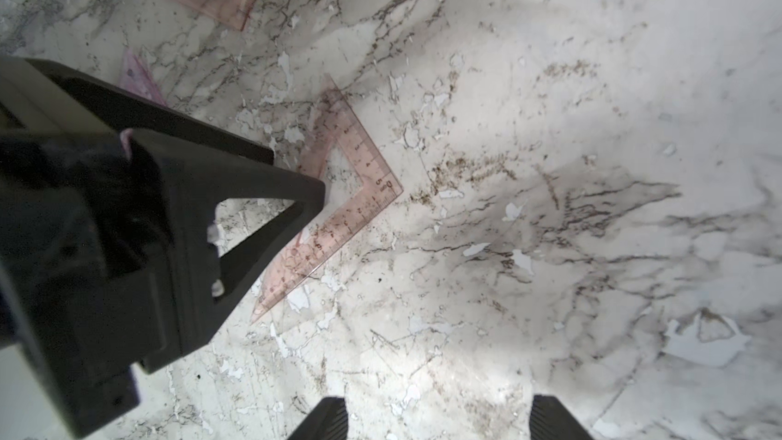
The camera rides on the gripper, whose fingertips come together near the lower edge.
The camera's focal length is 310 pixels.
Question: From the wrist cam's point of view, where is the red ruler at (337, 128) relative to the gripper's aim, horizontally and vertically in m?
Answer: 0.048m to the left and 0.065m up.

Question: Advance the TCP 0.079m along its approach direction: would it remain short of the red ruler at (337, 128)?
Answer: Yep.

